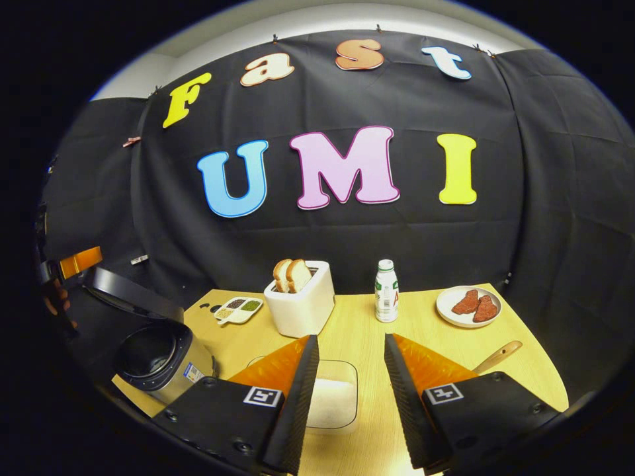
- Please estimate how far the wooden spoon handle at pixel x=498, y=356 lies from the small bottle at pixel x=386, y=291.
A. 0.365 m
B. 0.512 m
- A
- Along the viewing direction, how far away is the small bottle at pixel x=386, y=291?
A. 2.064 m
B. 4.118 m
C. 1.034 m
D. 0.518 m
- D
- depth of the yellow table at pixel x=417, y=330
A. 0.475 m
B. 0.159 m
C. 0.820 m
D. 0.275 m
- A
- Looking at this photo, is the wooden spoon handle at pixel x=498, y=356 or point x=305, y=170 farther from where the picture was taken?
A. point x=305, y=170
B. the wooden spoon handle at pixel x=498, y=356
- A
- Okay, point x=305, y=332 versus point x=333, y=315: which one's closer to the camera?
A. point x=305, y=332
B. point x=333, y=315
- A
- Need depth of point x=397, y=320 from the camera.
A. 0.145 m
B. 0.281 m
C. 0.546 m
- C
